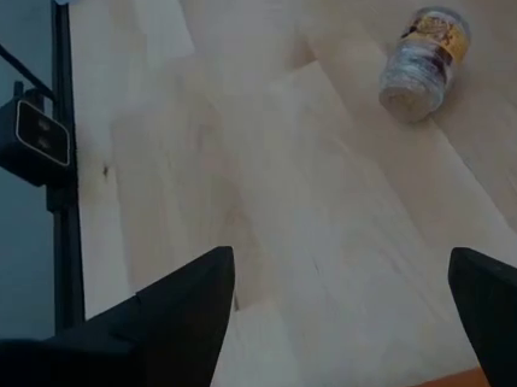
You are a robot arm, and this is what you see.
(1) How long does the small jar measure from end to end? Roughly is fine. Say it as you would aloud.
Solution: three inches
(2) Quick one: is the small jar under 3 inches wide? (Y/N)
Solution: Y
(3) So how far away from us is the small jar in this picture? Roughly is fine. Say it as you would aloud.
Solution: nine inches
